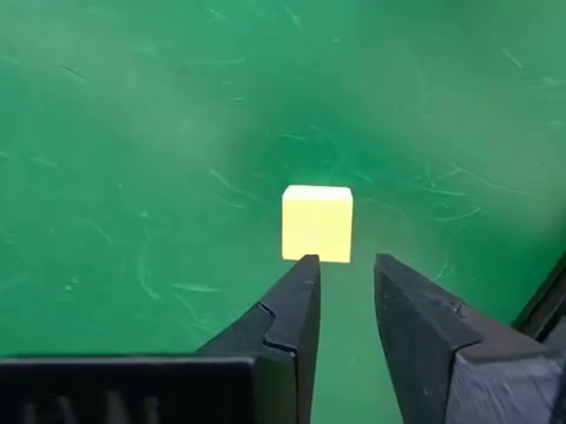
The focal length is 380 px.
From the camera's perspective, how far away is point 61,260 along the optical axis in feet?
0.720

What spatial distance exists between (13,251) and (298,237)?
0.164m

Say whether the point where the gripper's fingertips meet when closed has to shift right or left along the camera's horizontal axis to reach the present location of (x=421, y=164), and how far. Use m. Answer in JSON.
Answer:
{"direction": "right", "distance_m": 0.050}

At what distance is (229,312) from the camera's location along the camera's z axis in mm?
217

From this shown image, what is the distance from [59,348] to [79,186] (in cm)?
10.0

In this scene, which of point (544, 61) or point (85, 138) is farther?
point (85, 138)

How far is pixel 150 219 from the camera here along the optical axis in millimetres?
208

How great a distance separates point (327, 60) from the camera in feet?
0.588

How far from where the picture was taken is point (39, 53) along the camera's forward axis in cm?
19.2

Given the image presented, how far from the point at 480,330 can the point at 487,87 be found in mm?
153

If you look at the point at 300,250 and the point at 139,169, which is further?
the point at 139,169

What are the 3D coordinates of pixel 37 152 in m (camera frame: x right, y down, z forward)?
(-0.126, -0.031, 0.205)

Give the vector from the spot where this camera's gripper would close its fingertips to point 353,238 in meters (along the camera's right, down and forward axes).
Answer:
(0.017, -0.003, 0.091)

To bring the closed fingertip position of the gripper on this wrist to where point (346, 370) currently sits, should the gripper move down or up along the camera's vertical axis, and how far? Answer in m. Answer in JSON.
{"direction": "down", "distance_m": 0.074}

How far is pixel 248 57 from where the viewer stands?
0.183m

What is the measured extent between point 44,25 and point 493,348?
0.225 metres

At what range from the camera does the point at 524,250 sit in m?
0.190

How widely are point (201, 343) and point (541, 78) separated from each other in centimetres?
22.7

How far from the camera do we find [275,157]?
7.59 inches

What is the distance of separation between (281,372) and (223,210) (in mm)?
161

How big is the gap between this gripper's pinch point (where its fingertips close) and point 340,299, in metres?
0.105

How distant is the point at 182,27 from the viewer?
0.183 metres

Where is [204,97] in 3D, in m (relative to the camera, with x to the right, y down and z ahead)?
(-0.038, -0.056, 0.189)

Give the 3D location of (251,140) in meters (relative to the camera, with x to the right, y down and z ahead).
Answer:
(-0.015, -0.036, 0.192)
